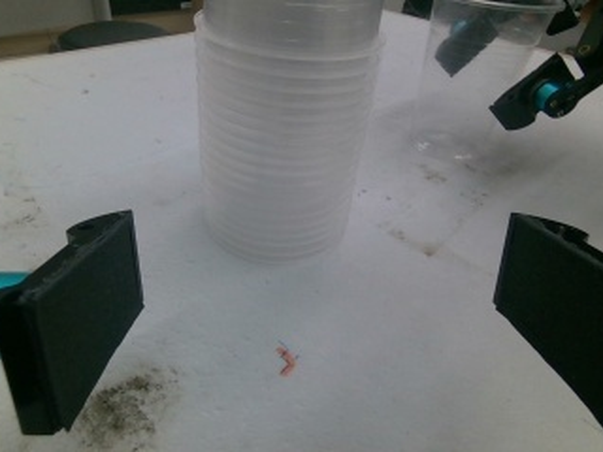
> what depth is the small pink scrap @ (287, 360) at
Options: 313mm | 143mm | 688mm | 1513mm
143mm
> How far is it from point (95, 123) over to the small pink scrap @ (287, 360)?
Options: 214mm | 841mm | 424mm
214mm
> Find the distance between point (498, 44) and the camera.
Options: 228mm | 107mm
228mm
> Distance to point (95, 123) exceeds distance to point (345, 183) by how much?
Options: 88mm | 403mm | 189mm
88mm
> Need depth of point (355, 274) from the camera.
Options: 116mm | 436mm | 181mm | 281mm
181mm
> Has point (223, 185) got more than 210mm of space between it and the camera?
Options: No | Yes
No
